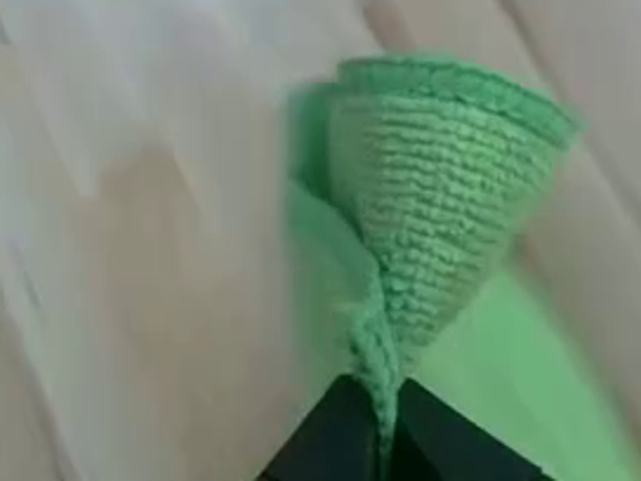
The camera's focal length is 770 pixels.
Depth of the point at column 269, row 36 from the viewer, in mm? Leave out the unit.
296
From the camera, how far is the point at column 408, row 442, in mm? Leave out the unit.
87
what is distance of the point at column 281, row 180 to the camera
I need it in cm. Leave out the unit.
28.4
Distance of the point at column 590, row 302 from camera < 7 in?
no
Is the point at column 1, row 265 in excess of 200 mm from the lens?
yes
